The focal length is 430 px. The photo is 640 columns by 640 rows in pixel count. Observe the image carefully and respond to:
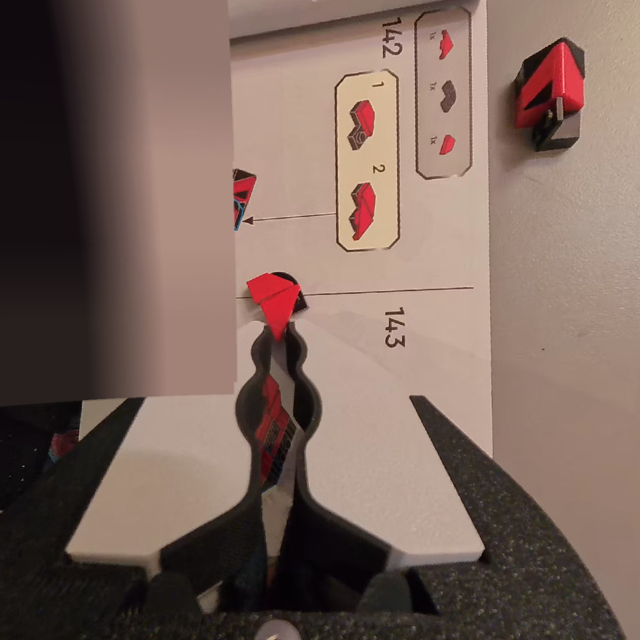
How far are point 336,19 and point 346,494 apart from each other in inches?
6.14

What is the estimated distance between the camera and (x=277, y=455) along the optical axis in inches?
5.62

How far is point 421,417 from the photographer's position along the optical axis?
9.1 cm

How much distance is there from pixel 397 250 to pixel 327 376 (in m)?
0.062

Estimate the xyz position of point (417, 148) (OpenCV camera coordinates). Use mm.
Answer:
(31, -55, 149)

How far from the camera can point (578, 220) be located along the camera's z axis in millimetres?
139

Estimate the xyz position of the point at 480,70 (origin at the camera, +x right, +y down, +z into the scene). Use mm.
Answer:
(50, -78, 148)

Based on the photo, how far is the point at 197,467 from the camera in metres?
0.074

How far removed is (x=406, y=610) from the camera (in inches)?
2.18

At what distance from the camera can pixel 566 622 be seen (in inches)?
2.21

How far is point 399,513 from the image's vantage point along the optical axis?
0.069m

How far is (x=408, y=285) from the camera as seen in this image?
0.475ft

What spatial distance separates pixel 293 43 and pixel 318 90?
0.020 meters

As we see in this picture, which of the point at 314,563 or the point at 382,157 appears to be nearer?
the point at 314,563

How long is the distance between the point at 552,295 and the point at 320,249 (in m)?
0.074

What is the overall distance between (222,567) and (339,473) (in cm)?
2.6

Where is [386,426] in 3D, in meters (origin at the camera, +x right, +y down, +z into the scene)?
(0.013, 0.022, 0.088)

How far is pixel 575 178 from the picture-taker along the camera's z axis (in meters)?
0.141

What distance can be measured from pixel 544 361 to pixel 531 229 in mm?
41
